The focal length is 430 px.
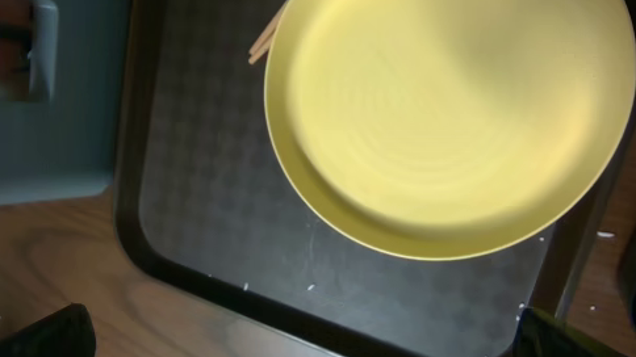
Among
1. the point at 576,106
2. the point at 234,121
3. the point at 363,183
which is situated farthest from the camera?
the point at 234,121

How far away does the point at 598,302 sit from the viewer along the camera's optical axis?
0.767 feet

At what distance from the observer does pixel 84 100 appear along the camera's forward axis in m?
0.283

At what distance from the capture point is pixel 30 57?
253 millimetres

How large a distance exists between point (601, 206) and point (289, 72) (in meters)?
0.184

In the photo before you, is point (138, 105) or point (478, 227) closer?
point (478, 227)

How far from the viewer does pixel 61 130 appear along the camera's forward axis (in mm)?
271

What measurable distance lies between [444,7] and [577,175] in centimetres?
11.1

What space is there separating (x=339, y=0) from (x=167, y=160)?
16.2cm

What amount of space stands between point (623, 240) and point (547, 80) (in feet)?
0.304

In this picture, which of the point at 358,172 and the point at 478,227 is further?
the point at 358,172

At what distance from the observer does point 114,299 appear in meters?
0.337

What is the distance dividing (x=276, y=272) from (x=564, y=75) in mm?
205

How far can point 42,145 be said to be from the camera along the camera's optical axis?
261mm

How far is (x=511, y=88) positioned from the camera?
0.770ft

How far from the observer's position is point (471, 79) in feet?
0.787

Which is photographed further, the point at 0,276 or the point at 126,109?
the point at 0,276

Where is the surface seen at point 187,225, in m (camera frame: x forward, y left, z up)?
(0.307, 0.096, -0.034)

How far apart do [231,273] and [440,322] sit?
0.143 m

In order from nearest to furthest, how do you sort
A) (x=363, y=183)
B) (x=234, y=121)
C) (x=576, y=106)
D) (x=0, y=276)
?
(x=576, y=106) → (x=363, y=183) → (x=234, y=121) → (x=0, y=276)

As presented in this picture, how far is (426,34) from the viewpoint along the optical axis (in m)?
0.241

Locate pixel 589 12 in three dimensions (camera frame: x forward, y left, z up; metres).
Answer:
(0.212, -0.131, 0.080)

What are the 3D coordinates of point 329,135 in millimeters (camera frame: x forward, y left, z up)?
(263, -6, 26)
